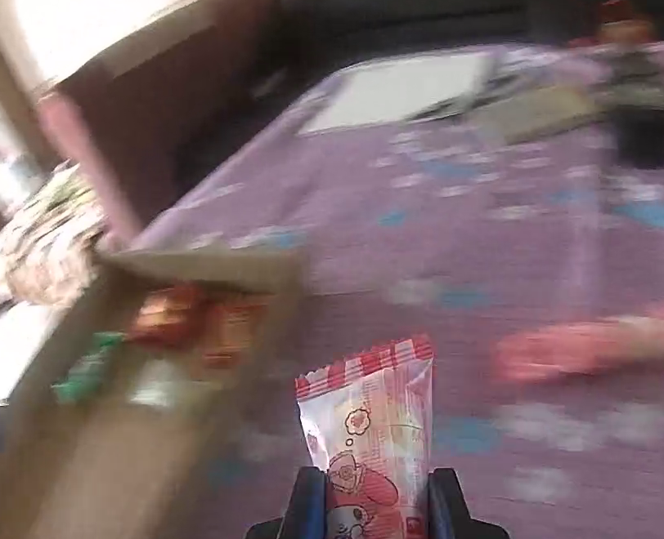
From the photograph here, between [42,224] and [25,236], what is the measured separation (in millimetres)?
120

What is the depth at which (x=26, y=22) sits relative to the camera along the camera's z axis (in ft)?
7.98

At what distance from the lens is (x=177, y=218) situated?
502 millimetres

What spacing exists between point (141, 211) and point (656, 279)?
141.4 cm

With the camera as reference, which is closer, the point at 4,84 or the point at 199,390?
the point at 199,390

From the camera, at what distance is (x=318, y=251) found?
37.8 cm

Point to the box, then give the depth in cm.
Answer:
(98,444), 29.8 cm

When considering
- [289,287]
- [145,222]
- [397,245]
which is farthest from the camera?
[145,222]

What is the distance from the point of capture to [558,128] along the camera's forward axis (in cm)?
40.9

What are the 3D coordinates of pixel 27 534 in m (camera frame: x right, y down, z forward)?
(-0.210, 0.165, 0.258)

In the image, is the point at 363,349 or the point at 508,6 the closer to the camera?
the point at 363,349

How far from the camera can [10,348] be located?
216.6cm

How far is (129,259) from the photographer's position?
0.41m

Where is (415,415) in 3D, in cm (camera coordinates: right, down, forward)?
(2.1, 3.6, 12.0)

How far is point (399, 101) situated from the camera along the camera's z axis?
0.56m

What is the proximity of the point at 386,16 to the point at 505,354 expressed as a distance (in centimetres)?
147.0

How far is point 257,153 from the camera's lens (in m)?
0.57

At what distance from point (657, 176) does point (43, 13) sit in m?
3.19
